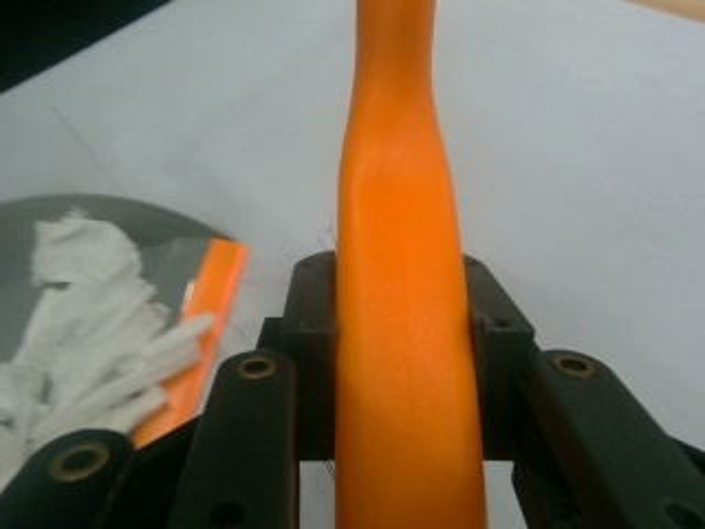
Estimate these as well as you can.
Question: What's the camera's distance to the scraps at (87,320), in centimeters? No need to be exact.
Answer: ~21 centimeters

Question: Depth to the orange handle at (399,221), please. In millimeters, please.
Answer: ~90 millimeters

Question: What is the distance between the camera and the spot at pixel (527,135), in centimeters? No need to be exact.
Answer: ~24 centimeters

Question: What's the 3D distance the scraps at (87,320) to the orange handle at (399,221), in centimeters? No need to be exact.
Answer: ~18 centimeters

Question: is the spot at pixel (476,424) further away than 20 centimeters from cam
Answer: no

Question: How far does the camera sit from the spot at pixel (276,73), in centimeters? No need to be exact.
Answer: ~29 centimeters

